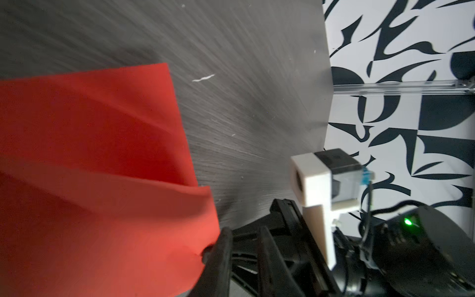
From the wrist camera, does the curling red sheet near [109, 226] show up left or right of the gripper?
left

